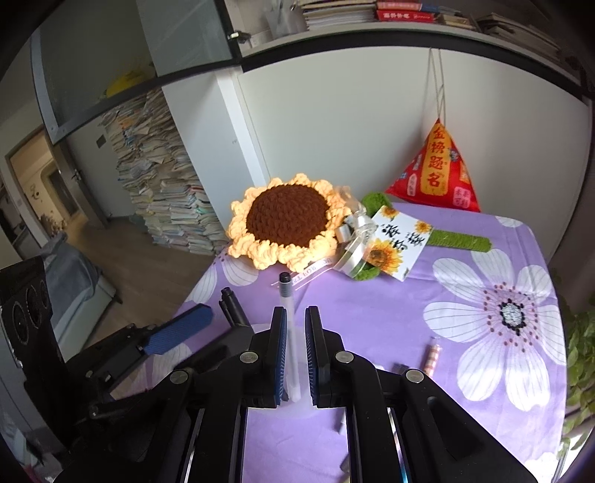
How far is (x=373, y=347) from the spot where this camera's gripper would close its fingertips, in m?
0.14

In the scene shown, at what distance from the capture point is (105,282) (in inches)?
40.82

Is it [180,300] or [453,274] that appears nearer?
[453,274]

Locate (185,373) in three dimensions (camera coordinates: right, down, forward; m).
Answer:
(-0.039, 0.042, 0.066)

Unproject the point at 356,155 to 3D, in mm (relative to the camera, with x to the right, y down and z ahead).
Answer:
(158, -259, 548)

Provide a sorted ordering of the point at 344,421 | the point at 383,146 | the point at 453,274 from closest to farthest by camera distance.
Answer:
the point at 344,421
the point at 453,274
the point at 383,146

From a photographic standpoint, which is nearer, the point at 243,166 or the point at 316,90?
the point at 316,90

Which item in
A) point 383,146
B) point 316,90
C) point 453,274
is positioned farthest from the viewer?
point 383,146

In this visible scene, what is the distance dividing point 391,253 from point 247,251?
7.72 inches

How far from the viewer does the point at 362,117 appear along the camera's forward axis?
1.535 ft

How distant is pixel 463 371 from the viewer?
171 mm

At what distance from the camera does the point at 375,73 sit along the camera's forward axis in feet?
1.23

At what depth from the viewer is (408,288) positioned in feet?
0.87

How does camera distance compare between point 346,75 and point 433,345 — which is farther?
point 346,75

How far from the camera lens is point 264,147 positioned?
2.069 ft

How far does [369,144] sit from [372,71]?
0.19 meters

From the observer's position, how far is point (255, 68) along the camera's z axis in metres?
0.46

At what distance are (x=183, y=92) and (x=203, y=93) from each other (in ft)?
0.26

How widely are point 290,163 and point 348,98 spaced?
26.6 centimetres

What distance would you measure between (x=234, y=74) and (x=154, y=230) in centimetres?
126.3

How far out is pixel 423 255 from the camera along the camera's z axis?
0.29 m

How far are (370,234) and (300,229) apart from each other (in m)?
0.10

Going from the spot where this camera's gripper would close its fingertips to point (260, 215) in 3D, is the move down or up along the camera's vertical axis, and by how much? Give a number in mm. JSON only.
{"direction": "up", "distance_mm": 93}

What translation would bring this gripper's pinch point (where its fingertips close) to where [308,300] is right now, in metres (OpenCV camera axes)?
(0.015, 0.023, 0.161)

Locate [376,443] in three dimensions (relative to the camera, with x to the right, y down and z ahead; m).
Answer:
(0.020, 0.047, 0.040)

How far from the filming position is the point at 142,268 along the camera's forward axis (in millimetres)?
1360

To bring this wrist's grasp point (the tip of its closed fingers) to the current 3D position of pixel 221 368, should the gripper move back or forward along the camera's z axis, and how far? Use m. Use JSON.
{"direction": "back", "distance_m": 0.059}
